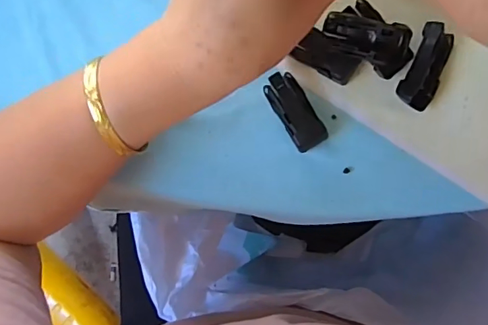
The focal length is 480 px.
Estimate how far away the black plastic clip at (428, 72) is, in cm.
27.4
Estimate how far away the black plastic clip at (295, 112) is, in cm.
28.7
